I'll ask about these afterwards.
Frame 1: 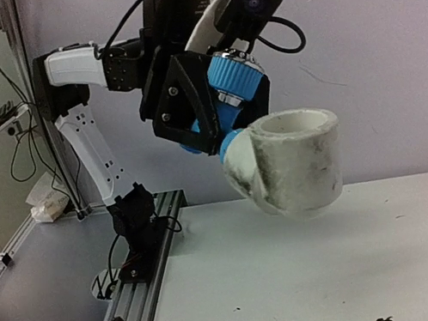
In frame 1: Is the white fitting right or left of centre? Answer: right
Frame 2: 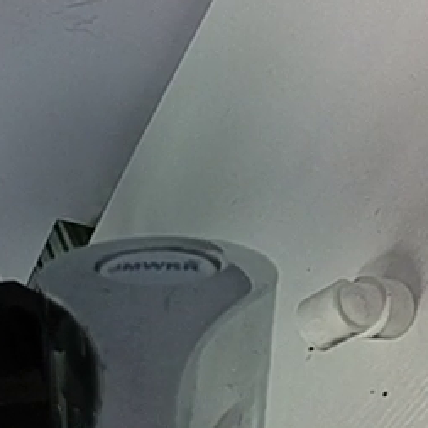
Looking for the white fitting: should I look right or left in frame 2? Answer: right
